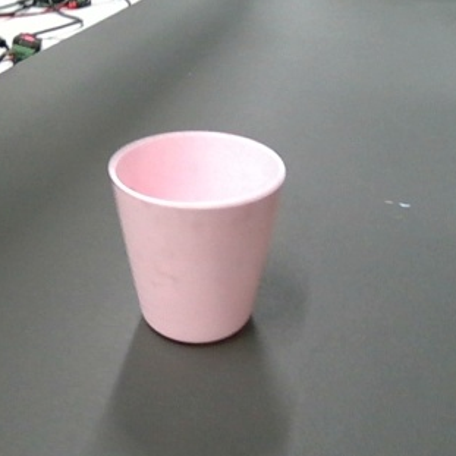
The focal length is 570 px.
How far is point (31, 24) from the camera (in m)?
0.874
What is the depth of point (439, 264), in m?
0.335
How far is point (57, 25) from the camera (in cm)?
83.4
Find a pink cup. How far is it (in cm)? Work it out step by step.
Location: (194, 191)
Edge pixels: (188, 132), (232, 333)
Apparent span = √((232 − 188)² + (333 − 132)²) = 206 px
Real span ≈ 9.9 cm
Distance from the camera = focal length × real span ÷ apparent span = 570 × 9.9 ÷ 206 = 27.4 cm
